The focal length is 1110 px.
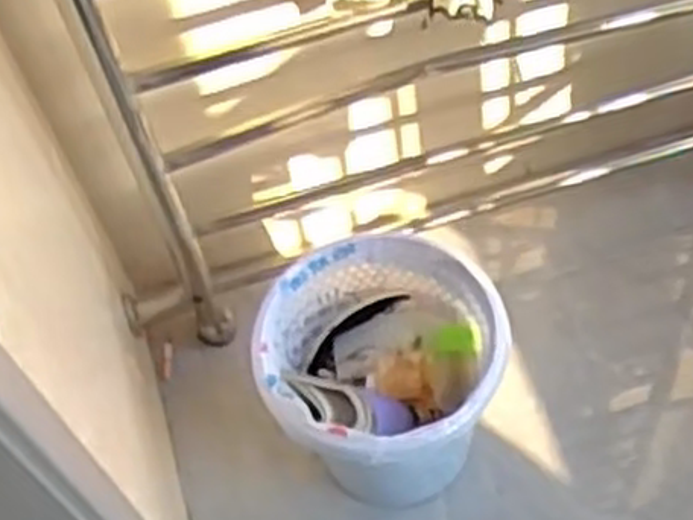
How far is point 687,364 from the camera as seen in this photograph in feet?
7.011

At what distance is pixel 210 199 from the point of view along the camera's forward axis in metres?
1.424

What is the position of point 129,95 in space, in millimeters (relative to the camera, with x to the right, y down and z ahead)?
(-214, -161, 1135)

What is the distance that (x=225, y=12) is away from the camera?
1215mm

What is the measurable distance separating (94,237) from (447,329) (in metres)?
0.455

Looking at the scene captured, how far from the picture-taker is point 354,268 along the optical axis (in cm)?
127.4

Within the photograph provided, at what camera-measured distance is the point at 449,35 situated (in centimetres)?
125.0

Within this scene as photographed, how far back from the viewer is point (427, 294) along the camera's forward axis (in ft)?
4.231

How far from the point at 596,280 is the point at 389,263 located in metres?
0.366

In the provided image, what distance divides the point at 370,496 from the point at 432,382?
0.657 ft

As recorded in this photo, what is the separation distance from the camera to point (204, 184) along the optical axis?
1.406 metres

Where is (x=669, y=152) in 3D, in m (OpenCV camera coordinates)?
(0.428, -0.138, 1.468)

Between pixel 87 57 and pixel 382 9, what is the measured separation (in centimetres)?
29.3

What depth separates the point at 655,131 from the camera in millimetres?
1484

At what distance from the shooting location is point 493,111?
1.446m

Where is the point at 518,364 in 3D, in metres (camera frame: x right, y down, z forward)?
(0.230, 0.140, 1.456)
